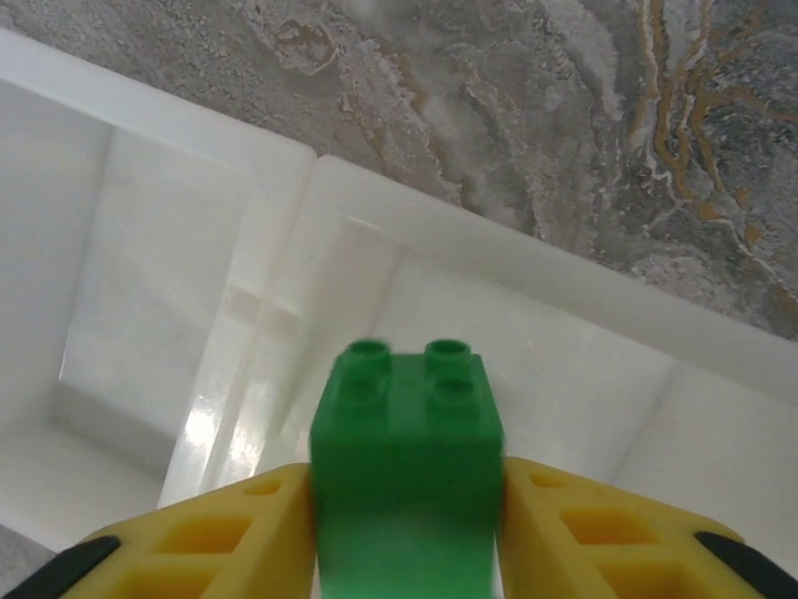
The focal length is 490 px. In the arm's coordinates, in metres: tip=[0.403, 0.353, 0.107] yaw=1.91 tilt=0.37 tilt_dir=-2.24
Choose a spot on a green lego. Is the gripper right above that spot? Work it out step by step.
Green lego: pixel (408, 436)
Going straight down, the gripper lands at: (406, 484)
Gap right in the picture ≈ 0.002 m
Gap up in the picture ≈ 0.016 m
Picture right, in the arm's axes = (cos(yaw), sin(yaw)) = (cos(1.91), sin(1.91)) = (-0.333, 0.943)
Picture up, in the arm's axes = (-sin(yaw), cos(yaw)) = (-0.943, -0.333)
Move = gap right * picture right + gap up * picture up = 0.002 * (-0.333, 0.943) + 0.016 * (-0.943, -0.333) = (-0.016, -0.003) m
Goal = tip + move = (0.403, 0.353) + (-0.016, -0.003) = (0.387, 0.350) m
Length of the move = sqrt((-0.016)^2 + (-0.003)^2) = 0.016 m
Lined up (within 0.02 m)? 0.016 < 0.02, so yes
